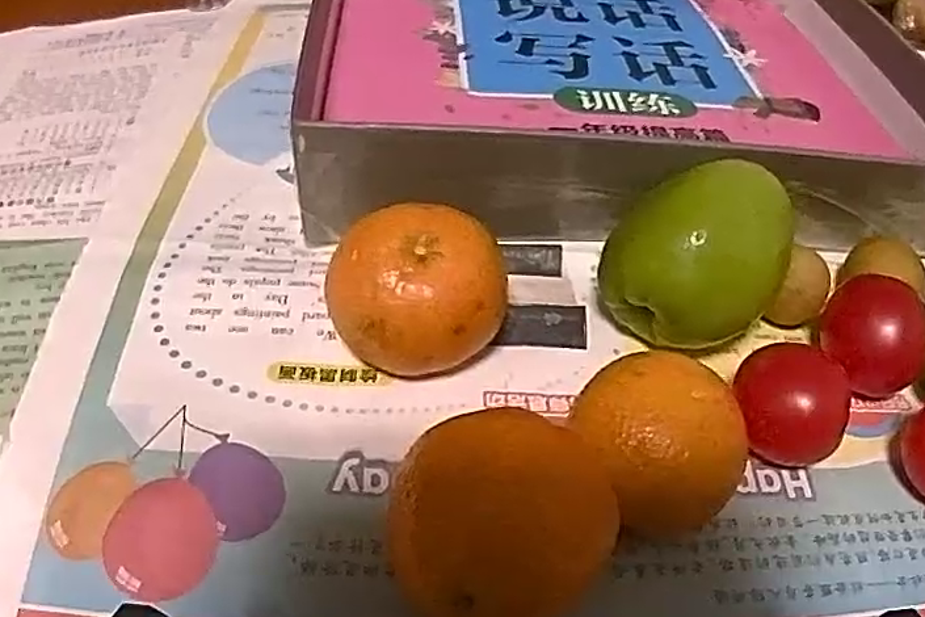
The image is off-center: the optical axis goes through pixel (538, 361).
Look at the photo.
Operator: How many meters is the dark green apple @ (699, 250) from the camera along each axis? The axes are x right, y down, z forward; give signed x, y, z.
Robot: (0.040, -0.030, 0.183)
